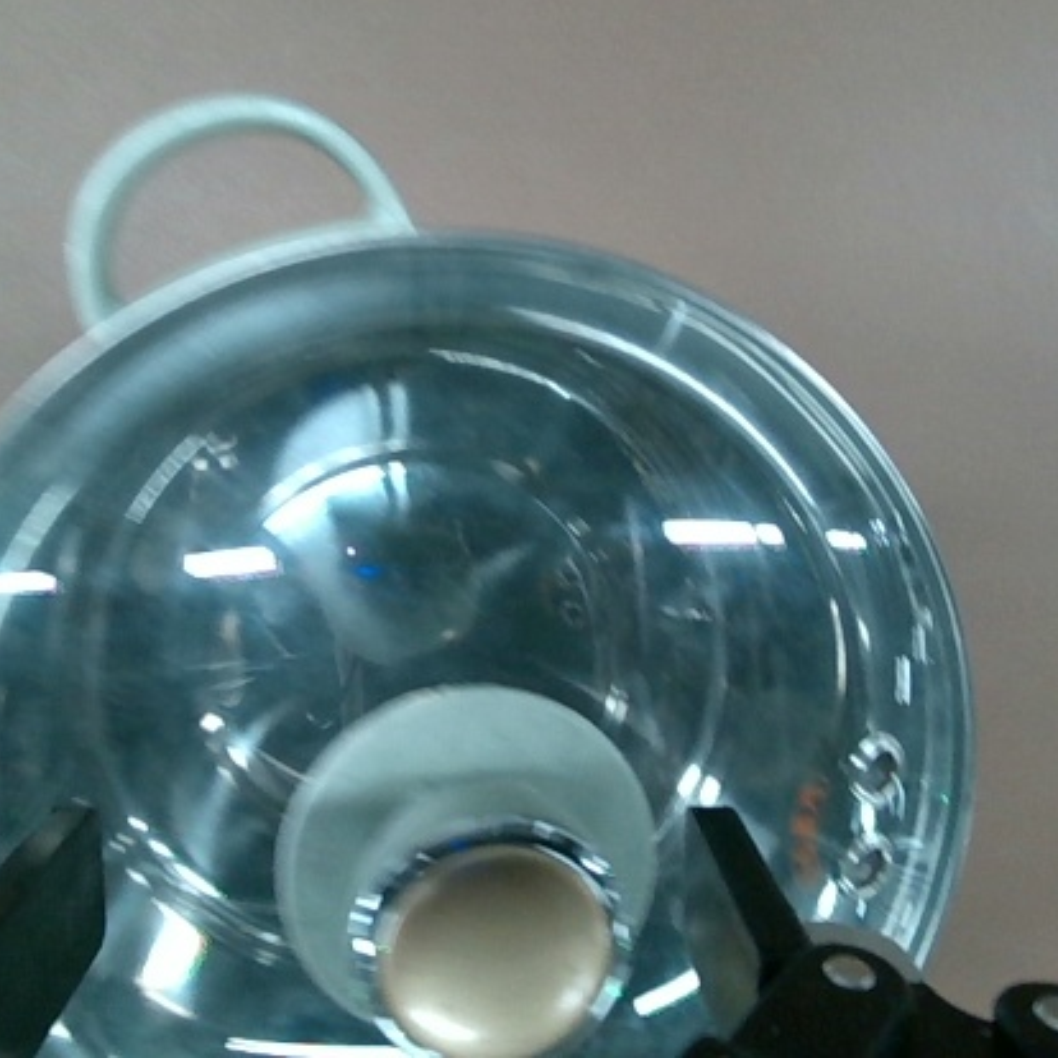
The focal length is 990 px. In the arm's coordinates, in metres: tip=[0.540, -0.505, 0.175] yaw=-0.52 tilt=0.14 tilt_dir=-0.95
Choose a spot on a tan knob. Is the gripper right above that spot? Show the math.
Tan knob: pixel (497, 941)
Spot straight below the gripper: (395, 827)
Error right in the picture ≈ 0.015 m
Error up in the picture ≈ -0.016 m
Picture right, in the arm's axes = (cos(yaw), sin(yaw)) = (cos(-0.52), sin(-0.52)) = (0.868, -0.497)
Picture up, in the arm's axes = (-sin(yaw), cos(yaw)) = (0.497, 0.868)
Move = error right × picture right + error up × picture up = 0.015 × (0.868, -0.497) + (-0.016) × (0.497, 0.868) = (0.005, -0.021) m
New position = tip + move = (0.540, -0.505) + (0.005, -0.021) = (0.545, -0.526) m
Distance to move = √(0.005² + (-0.021)²) = 0.022 m
Lined up (within 0.02 m)? 0.022 ≥ 0.02, so no
